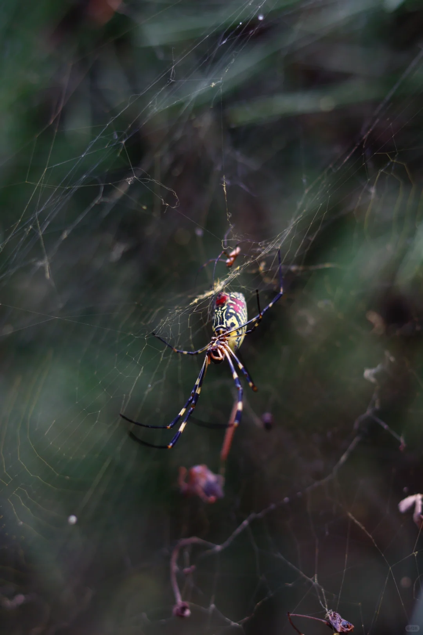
How far is the spider near (218, 353) from me, looking through this camera?
A. 8.1 centimetres
B. 13.6 centimetres
B
Give me the range from the camera to the spot at (152, 401).
A. 11.3 centimetres
B. 17.4 centimetres
B
How far are the spot at (17, 168) and the spider near (218, 353) from each other?
A. 3.2 centimetres
B. 5.3 centimetres
C. 8.9 centimetres
C
Which is nearer to us in this shot, the spot at (152, 399) or the spot at (17, 168)?
A. the spot at (152, 399)
B. the spot at (17, 168)
B
How far does the camera sit from the spot at (260, 93)?
A. 37.9 centimetres
B. 16.0 centimetres
C. 10.4 centimetres
D. 24.6 centimetres
B
Roughly how far is the spot at (260, 93) from the spot at (152, 399) in the actual scene?
A. 7.9 centimetres
B. 12.4 centimetres
C. 5.0 centimetres
D. 19.7 centimetres
B
